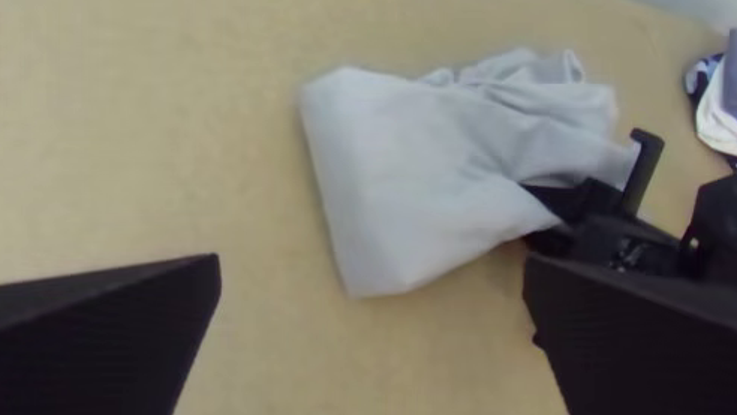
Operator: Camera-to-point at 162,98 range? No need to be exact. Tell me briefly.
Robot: The depth at the point at 162,98 is 13 in.
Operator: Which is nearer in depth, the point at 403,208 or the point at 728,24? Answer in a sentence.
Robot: Between the point at 403,208 and the point at 728,24, the one more in the foreground is the point at 403,208.
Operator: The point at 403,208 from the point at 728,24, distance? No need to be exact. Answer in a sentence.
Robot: The actual distance between the point at 403,208 and the point at 728,24 is close to 36 in.
